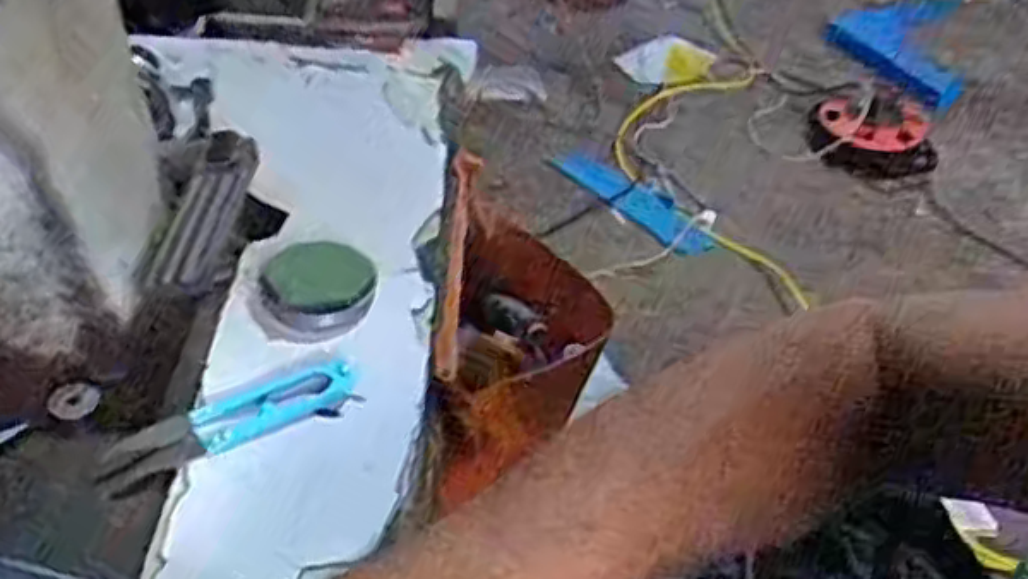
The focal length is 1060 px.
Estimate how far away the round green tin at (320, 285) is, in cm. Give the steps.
Endpoints: (248, 297), (375, 296)
Real span ≈ 6.0 cm
Apparent span = √((375 - 248)² + (297 - 296)²) = 127 px
Distance = focal length × real span / apparent span = 1060 × 6.0 / 127 = 50.1 cm
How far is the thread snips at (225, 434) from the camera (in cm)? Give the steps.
Endpoints: (97, 476), (355, 373)
Real span ≈ 11.7 cm
Apparent span = √((355 - 97)² + (476 - 373)²) = 278 px
Distance = focal length × real span / apparent span = 1060 × 11.7 / 278 = 44.6 cm
